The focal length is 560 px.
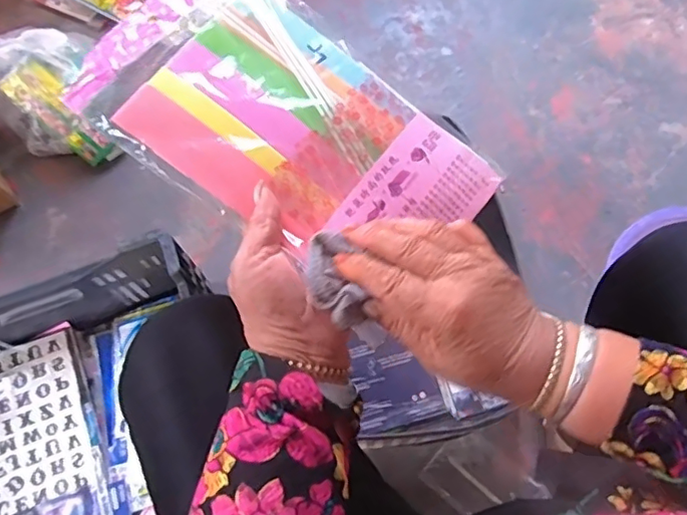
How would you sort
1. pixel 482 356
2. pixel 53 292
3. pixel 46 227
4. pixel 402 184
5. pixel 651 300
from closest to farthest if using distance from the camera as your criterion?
pixel 482 356 → pixel 402 184 → pixel 651 300 → pixel 53 292 → pixel 46 227

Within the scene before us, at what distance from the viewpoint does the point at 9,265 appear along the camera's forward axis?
971 mm

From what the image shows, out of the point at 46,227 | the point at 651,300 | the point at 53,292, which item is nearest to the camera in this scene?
the point at 651,300

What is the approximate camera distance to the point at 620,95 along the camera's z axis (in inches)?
40.30

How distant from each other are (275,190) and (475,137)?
2.308 feet

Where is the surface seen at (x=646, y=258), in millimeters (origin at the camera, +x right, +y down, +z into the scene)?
(251, 1, 439)

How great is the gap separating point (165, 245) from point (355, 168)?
1.419ft

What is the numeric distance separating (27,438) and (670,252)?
2.674 ft

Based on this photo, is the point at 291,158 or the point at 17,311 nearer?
the point at 291,158

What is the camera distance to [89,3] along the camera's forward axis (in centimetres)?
116.1

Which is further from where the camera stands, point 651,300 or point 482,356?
point 651,300

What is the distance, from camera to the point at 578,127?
0.996 m

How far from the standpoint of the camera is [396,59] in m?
1.091

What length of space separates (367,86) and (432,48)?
77.9 cm

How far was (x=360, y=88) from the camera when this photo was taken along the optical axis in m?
0.403

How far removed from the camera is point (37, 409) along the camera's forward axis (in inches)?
31.84

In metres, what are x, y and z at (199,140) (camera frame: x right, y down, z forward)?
(-0.094, -0.078, 0.389)

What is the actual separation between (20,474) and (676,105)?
4.022 ft

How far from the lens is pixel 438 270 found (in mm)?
319

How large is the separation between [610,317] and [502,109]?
2.116 ft

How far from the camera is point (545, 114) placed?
101.6 centimetres

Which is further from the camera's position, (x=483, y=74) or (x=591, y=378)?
(x=483, y=74)

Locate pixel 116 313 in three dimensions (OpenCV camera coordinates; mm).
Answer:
(-330, 85, 870)
